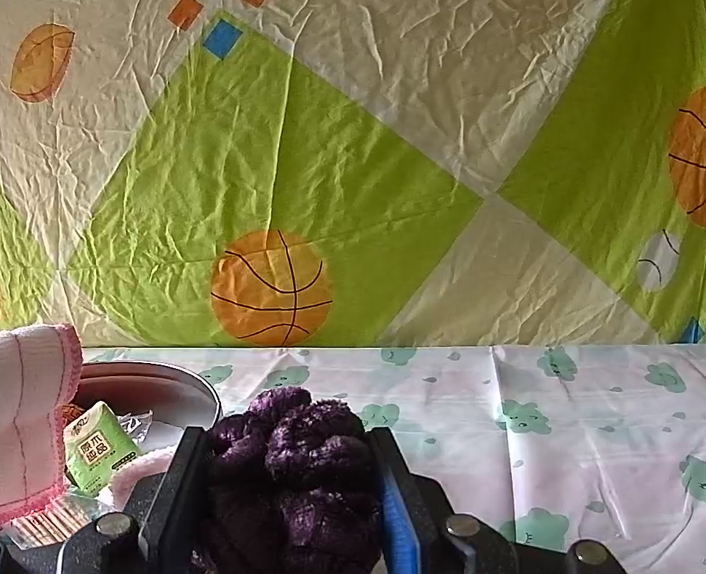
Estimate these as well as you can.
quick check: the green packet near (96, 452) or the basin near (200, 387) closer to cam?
The green packet.
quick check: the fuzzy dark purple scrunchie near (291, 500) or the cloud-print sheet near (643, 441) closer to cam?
The fuzzy dark purple scrunchie.
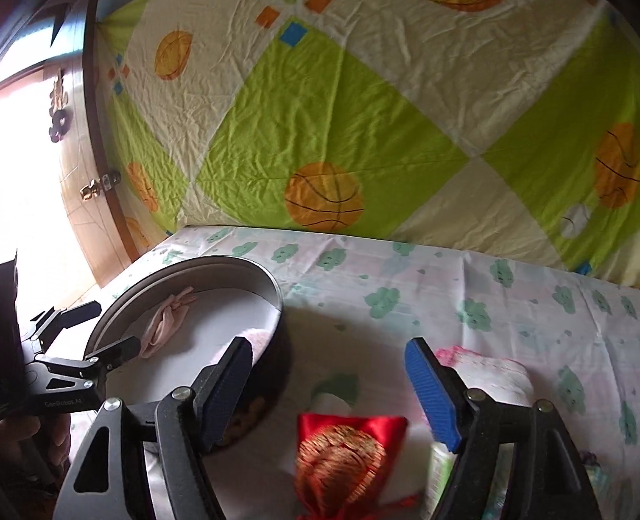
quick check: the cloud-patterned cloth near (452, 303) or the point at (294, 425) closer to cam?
The point at (294, 425).
